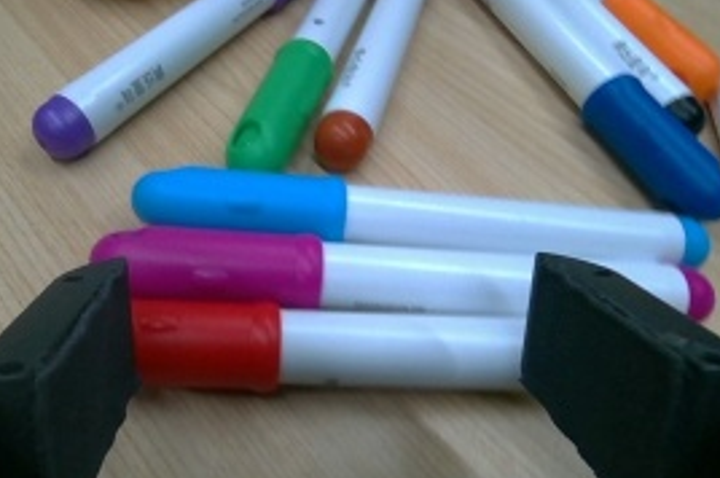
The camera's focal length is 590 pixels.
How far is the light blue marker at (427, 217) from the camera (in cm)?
13.8
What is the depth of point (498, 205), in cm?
13.8
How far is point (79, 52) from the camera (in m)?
0.174
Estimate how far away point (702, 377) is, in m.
0.060
